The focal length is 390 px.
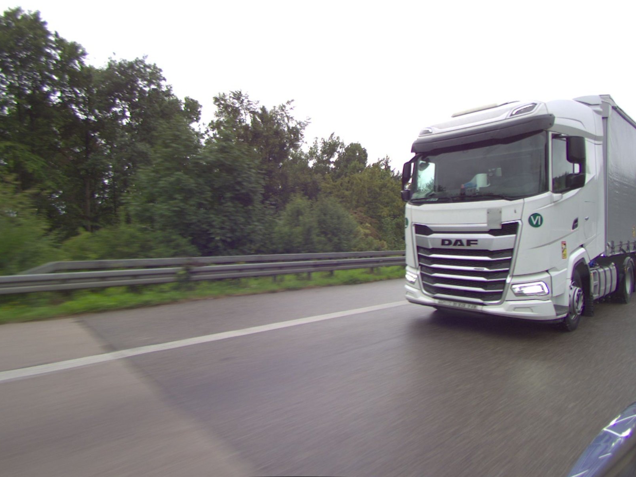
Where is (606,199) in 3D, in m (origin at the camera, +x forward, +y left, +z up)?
(7.49, -5.27, 0.69)

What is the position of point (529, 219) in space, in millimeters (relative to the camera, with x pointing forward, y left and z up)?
(5822, -3027, 262)

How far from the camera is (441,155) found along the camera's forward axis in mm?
7862

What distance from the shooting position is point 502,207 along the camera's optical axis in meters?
6.04

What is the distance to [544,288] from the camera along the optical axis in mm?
5815

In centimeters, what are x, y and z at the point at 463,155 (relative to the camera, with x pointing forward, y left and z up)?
(827, -298, 165)

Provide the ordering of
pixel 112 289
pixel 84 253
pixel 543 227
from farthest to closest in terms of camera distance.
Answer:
pixel 84 253, pixel 112 289, pixel 543 227

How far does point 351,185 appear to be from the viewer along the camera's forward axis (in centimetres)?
3768

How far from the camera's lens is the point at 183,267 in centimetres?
896

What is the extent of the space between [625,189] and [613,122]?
1.34m

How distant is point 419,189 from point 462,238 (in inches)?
59.0

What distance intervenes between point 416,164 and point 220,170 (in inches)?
341

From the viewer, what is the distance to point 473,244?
633 centimetres

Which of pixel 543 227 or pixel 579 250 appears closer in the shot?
pixel 543 227

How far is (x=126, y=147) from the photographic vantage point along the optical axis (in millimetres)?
29301

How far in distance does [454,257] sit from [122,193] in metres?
12.0

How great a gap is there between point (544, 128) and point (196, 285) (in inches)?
307

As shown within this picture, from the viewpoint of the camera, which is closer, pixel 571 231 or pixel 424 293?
pixel 571 231

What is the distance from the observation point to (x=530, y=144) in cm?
732

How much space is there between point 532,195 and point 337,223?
13533 mm

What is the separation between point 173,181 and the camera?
13.1 metres

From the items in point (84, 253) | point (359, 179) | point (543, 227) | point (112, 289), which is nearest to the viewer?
point (543, 227)

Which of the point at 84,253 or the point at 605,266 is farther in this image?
the point at 84,253
